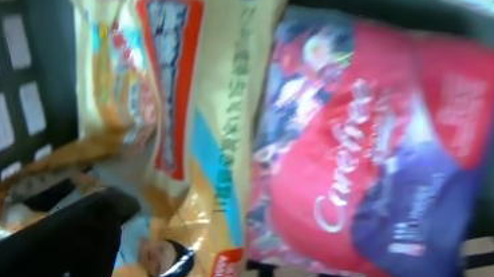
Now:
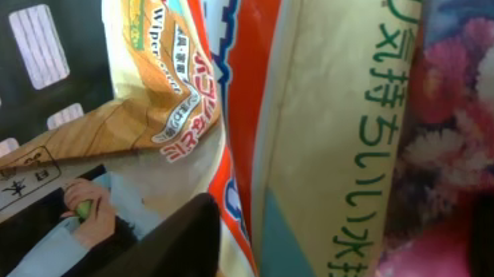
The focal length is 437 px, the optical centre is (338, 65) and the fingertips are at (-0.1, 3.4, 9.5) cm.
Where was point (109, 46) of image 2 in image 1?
[76, 105]
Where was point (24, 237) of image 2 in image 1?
[56, 199]
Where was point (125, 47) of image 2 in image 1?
[93, 104]
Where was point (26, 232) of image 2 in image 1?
[55, 197]
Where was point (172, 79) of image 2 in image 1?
[124, 117]
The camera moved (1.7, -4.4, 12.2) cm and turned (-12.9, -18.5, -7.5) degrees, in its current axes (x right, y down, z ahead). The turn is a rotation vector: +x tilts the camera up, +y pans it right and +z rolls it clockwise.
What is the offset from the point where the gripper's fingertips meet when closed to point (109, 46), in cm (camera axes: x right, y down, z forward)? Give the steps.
Same point in image 1: (76, 105)
Lens distortion: small
Without the rotation = (76, 105) rotated by (12.9, 18.5, 7.5) degrees = (243, -15)
Shift in x = 243 - 109 = 134 px
Pixels from centre = 243 - 338 = -95 px
Depth = (focal length * move right - pixels from centre * move ahead) / shift = (437 * 1.7 - (-95) * 12.2) / 134 = (742.9 - (-1159)) / 134 = 1901.9 / 134 = 14.2 cm
Right of the camera = (x - centre x) * depth / focal length = (109 - 338) * 14.2 / 437 = -7.4 cm
Down from the camera = (y - centre y) * depth / focal length = (46 - 65) * 14.2 / 437 = -0.6 cm
From the fingertips = (right, down, depth) - fingertips = (-7.4, -0.6, 14.2) - (-0.1, 3.4, 9.5) = (-7.3, -4.0, 4.7) cm
Would closing now pinch that exact spot? no
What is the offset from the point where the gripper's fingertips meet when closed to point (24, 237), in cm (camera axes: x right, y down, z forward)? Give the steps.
Same point in image 1: (56, 199)
Lens distortion: small
Without the rotation = (56, 199) rotated by (12.9, 18.5, 7.5) degrees = (225, 63)
Shift in x = 225 - 24 = 201 px
Pixels from centre = 225 - 338 = -113 px
Depth = (focal length * move right - pixels from centre * move ahead) / shift = (437 * 1.7 - (-113) * 12.2) / 201 = (742.9 - (-1378.6)) / 201 = 2121.5 / 201 = 10.6 cm
Right of the camera ≈ -7.8 cm
Down from the camera ≈ 4.2 cm
From the fingertips = (right, down, depth) - fingertips = (-7.8, 4.2, 10.6) - (-0.1, 3.4, 9.5) = (-7.7, 0.8, 1.1) cm
Would closing now pinch that exact spot? no
